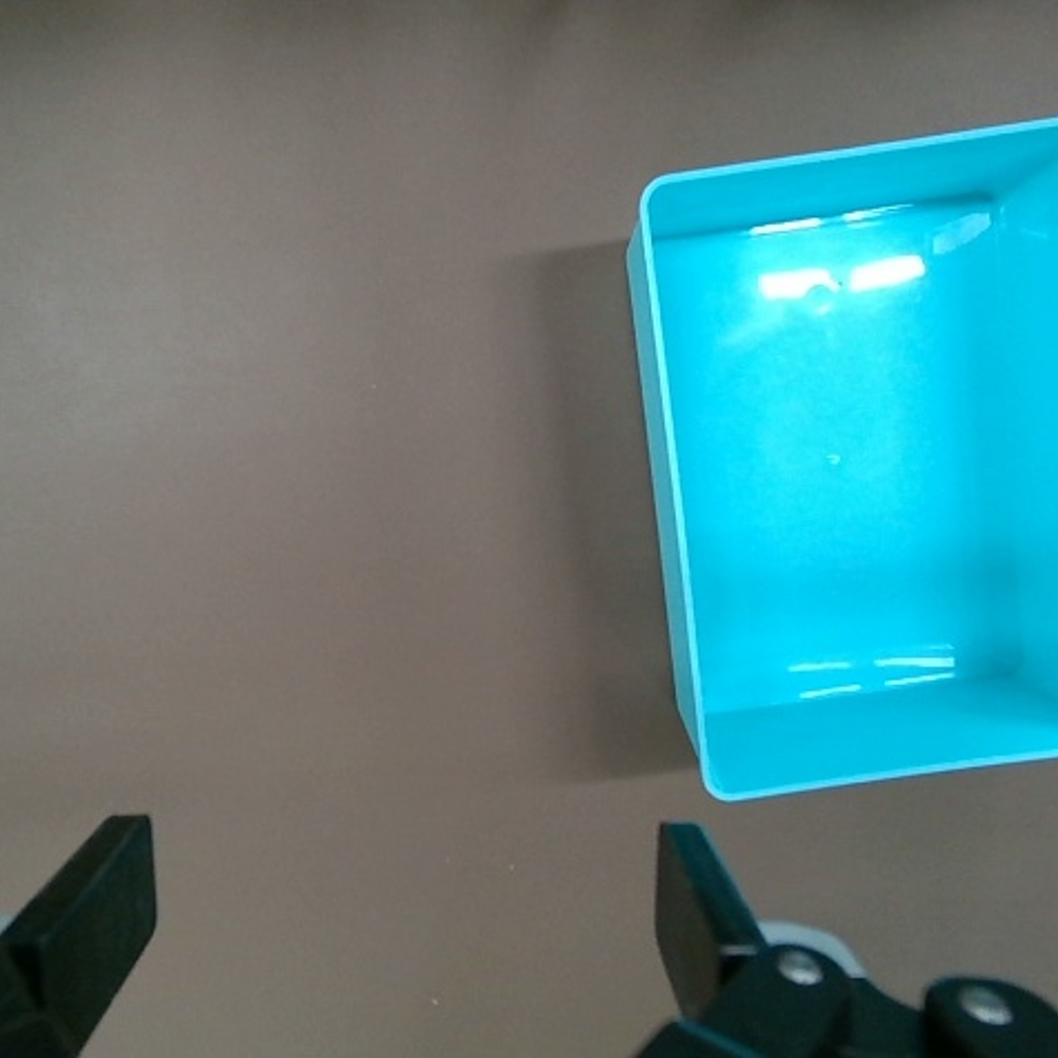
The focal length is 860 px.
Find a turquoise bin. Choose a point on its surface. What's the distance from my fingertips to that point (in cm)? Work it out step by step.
Where the fingertips would meet: at (413, 841), depth ≈ 16.4 cm
Turquoise bin: at (892, 334), depth ≈ 51.7 cm
Forward = object depth - fingertip depth = 51.7 - 16.4 = 35.3 cm
Right of the fingertips ≈ 26.6 cm
Down from the fingertips ≈ -17.7 cm
Straight-line distance = √(forward² + right² + down²) = √(35.3² + 26.6² + (-17.7)²) = 47.6 cm
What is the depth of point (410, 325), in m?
0.520
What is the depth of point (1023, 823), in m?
0.553
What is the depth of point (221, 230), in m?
0.514
